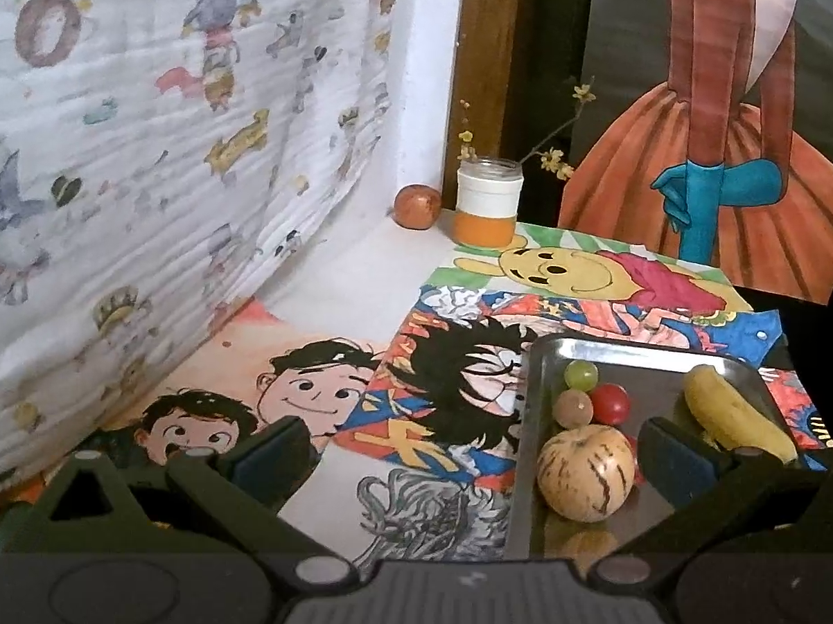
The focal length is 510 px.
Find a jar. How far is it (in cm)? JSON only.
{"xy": [487, 205], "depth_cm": 63.7}
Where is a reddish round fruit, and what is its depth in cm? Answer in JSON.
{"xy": [418, 207], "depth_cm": 68.4}
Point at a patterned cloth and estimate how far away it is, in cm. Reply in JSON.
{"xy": [122, 93], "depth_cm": 20.1}
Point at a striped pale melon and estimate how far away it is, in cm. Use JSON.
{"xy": [584, 474], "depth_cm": 24.5}
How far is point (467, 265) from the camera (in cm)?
61.0
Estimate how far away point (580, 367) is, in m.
0.386
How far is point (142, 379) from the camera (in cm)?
26.7
